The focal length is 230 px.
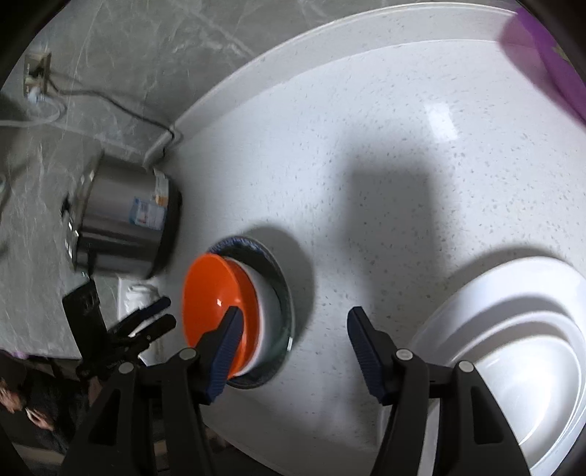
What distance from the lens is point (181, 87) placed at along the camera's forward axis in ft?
0.927

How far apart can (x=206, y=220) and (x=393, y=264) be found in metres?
0.273

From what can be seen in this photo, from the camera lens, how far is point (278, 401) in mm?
196

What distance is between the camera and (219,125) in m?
0.368

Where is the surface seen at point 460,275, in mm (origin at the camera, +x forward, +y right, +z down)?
(128, 119, 16)

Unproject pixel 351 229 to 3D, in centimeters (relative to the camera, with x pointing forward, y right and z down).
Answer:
(18.7, 4.8, -2.0)

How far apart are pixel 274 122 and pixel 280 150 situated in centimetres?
5.8

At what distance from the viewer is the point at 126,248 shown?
1.022ft

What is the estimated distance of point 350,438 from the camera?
0.148m

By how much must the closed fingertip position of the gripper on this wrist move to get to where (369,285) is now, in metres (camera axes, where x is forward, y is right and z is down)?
(0.040, 0.058, -0.011)

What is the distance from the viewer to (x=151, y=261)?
360 mm

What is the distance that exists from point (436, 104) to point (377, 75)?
88 millimetres

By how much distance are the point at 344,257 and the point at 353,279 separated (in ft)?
0.065

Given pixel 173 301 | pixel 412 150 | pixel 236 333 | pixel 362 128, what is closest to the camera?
pixel 236 333

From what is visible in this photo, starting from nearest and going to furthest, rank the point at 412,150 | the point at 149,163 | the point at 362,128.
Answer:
the point at 412,150 → the point at 362,128 → the point at 149,163

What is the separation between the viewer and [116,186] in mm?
276

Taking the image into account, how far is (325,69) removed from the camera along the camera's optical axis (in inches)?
9.32

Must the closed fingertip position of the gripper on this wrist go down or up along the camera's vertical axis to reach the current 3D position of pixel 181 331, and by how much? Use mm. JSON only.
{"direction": "down", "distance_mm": 98}

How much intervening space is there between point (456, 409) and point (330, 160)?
222mm

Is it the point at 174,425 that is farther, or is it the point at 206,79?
the point at 206,79

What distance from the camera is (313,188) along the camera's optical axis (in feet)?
0.717

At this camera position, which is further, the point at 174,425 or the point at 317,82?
the point at 317,82

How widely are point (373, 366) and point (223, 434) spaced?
301mm

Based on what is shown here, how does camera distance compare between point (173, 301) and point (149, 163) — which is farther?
point (149, 163)

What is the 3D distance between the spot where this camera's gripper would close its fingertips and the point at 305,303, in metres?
0.075

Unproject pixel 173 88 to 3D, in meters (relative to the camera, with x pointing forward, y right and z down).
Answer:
(0.281, -0.220, -0.297)

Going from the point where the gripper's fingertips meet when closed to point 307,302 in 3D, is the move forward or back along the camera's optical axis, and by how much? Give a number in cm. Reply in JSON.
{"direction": "forward", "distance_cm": 7.3}
